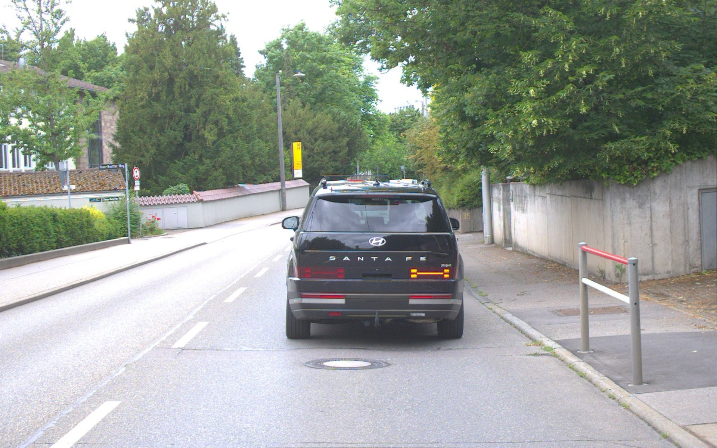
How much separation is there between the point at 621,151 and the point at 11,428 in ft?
38.7

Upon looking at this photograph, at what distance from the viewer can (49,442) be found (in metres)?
8.08

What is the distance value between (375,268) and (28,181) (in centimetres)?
4939

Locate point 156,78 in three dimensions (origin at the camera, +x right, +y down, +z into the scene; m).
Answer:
(-11.35, -7.96, 72.70)

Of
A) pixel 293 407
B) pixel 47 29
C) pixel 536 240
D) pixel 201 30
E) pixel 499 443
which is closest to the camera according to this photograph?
pixel 499 443

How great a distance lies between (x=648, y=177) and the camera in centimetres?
1884

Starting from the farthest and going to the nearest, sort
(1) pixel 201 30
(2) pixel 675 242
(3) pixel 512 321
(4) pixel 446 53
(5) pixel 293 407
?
(1) pixel 201 30, (4) pixel 446 53, (2) pixel 675 242, (3) pixel 512 321, (5) pixel 293 407

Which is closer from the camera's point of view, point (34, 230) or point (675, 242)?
point (675, 242)

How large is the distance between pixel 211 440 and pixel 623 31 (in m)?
12.4

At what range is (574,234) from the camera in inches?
914

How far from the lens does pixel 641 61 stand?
60.6 feet

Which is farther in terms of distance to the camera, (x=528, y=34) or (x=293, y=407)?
(x=528, y=34)

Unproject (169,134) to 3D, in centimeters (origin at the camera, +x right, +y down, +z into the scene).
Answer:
(-1066, -482, 7314)

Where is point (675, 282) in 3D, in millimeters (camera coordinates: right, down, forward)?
(4731, 922, 18940)

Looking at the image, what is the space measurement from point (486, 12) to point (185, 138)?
2147 inches

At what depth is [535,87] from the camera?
1872 cm

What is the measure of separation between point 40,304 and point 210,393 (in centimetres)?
1179

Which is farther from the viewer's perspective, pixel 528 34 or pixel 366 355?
pixel 528 34

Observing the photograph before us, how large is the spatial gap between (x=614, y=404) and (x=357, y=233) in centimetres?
381

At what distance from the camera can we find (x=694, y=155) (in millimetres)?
19165

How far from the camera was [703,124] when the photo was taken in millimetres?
18660

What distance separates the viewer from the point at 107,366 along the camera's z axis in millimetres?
12065

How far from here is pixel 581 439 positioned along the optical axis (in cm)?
825
